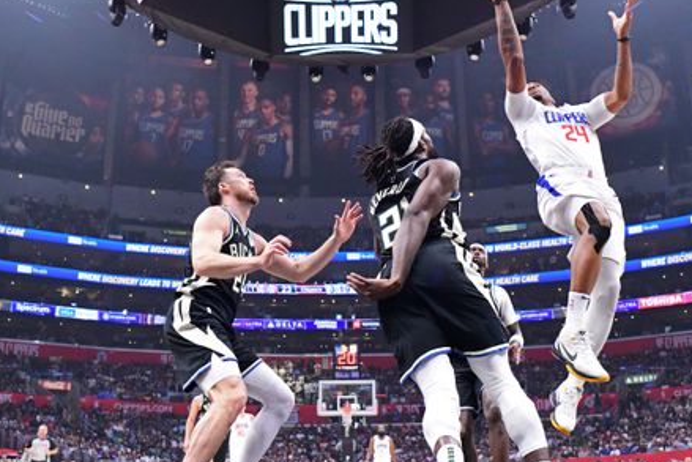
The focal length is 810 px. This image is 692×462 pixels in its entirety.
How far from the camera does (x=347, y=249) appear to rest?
47.9 metres

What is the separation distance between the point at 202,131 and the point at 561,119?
41.3 meters

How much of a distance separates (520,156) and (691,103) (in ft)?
31.9

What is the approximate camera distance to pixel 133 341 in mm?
45936

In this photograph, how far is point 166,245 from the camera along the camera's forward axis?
150 ft

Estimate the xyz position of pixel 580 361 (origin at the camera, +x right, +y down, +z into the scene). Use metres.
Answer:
(1.43, 0.80, 4.96)

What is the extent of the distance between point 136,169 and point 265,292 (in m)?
10.3

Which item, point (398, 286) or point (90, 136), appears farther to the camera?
point (90, 136)

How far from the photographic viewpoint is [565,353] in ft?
16.5

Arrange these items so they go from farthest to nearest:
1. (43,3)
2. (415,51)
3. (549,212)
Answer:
(43,3) → (415,51) → (549,212)

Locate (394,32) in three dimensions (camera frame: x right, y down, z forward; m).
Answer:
(0.54, -2.19, 8.86)

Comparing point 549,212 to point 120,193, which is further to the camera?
point 120,193

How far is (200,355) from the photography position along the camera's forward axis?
16.0 ft

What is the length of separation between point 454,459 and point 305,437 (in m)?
36.2

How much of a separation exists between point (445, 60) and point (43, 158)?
2293 cm

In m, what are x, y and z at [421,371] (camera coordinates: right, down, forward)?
(0.38, 0.70, 4.04)

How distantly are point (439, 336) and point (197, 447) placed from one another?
1.65 metres

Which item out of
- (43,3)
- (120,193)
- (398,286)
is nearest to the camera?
(398,286)

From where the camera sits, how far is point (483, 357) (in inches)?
163

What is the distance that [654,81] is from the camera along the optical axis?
142 ft

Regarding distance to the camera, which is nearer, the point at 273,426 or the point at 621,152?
the point at 273,426

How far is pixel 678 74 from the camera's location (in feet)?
140

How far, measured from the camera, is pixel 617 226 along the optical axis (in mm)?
5157
